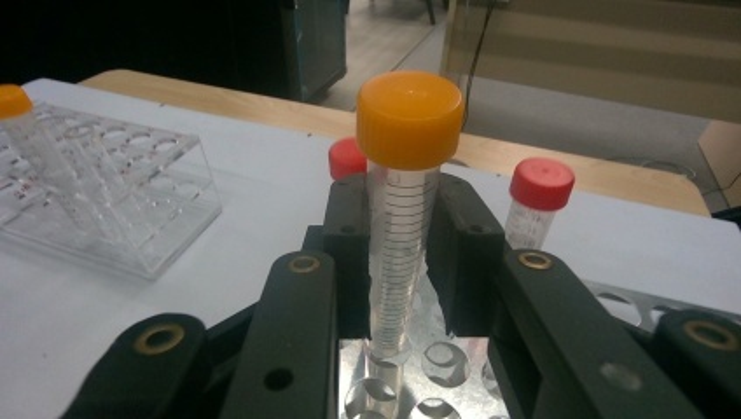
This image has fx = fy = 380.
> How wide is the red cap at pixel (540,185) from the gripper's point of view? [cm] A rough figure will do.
2 centimetres
